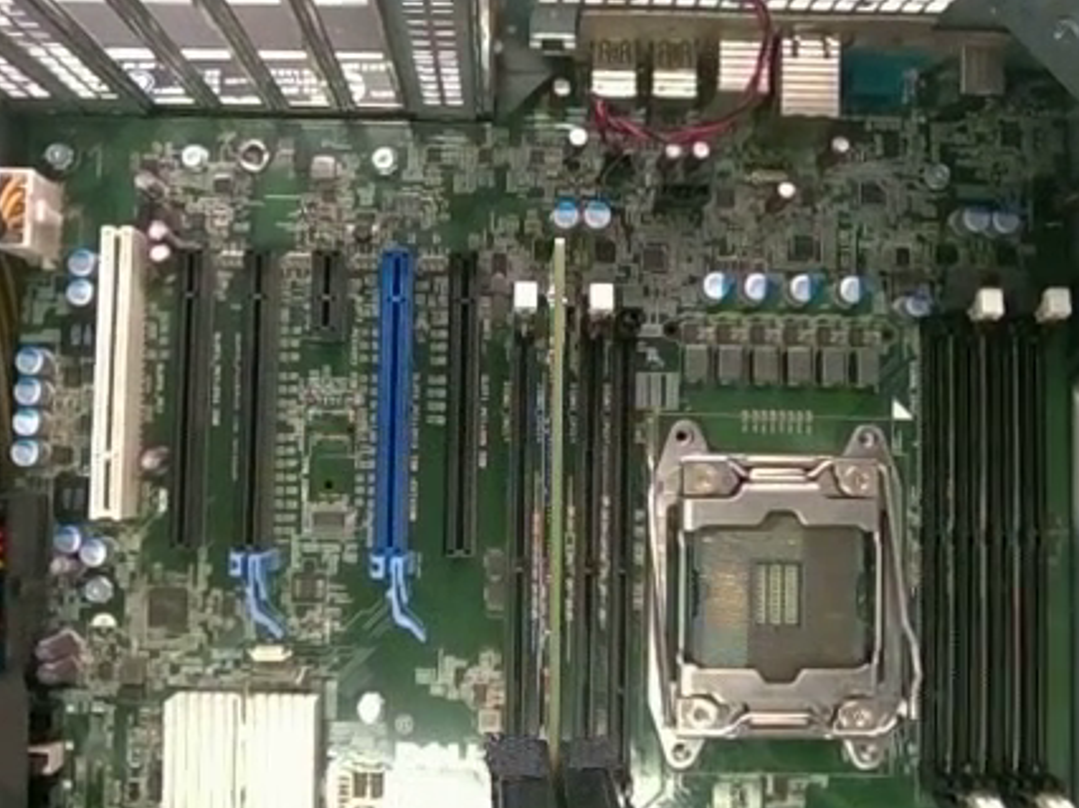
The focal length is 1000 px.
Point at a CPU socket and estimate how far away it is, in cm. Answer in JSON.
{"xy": [776, 619], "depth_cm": 29.7}
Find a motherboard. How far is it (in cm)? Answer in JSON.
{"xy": [439, 436], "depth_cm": 30.1}
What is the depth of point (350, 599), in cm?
29.9
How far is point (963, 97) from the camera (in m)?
0.294
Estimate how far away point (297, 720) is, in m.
0.290
